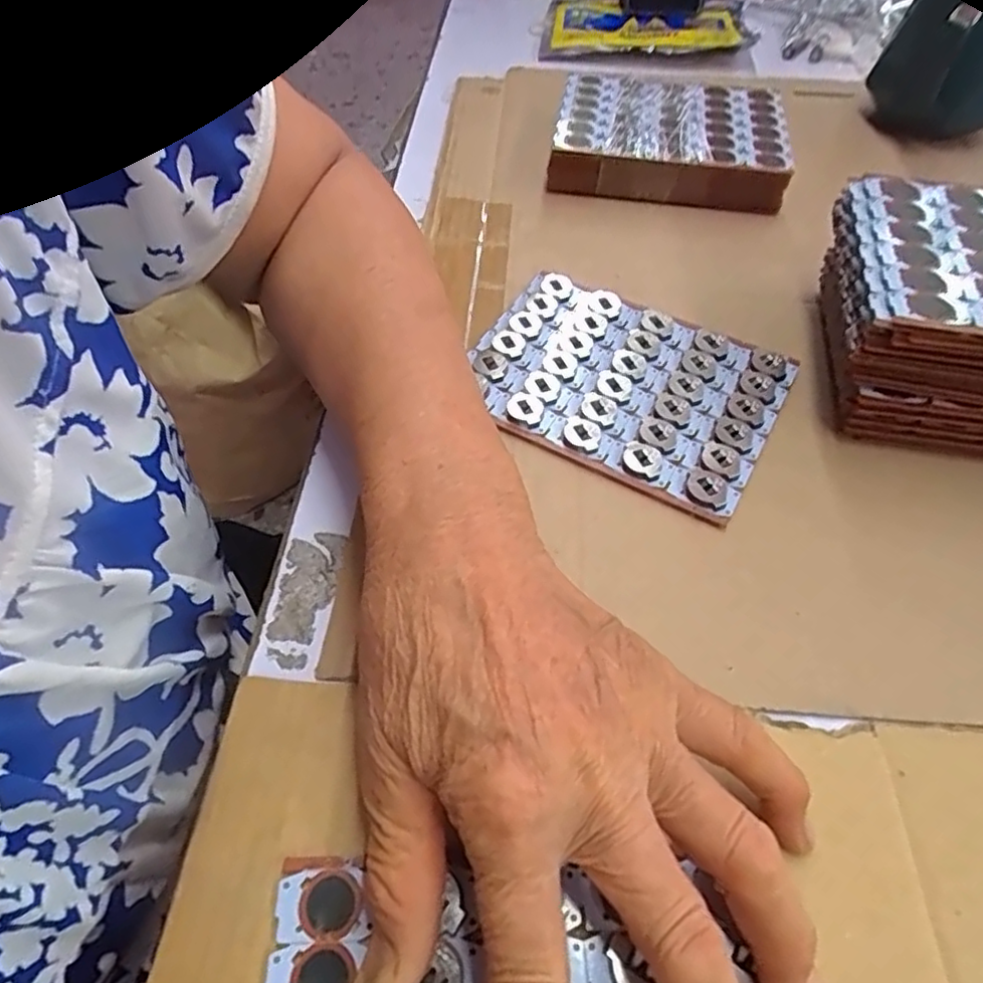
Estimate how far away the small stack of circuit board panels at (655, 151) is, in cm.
43.4
